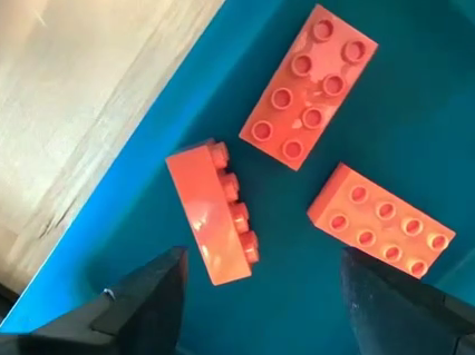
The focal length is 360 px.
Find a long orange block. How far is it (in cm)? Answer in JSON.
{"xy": [331, 50], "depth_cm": 15.3}
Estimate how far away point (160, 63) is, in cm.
17.4
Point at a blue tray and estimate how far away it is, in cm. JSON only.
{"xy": [458, 126], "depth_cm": 18.1}
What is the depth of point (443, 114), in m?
0.18
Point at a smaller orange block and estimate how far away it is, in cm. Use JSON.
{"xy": [207, 186], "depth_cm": 15.9}
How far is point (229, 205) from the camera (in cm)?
16.4
